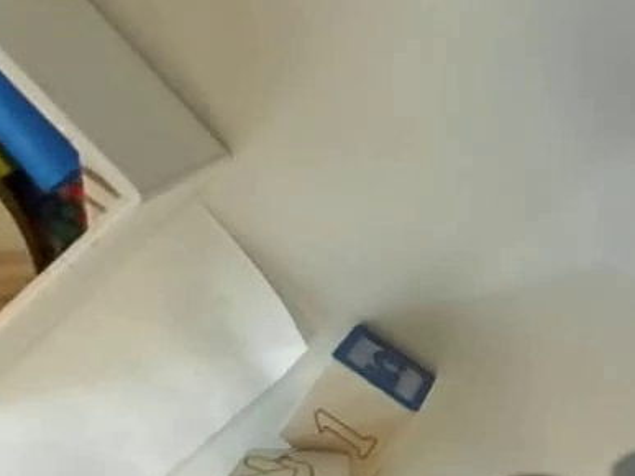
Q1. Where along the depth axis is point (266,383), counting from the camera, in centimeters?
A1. 37.7

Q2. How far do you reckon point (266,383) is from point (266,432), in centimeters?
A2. 1.7

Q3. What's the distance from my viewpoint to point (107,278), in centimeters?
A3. 37.8

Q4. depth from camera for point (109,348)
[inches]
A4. 15.3

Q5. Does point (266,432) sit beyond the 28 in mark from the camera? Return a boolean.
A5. false

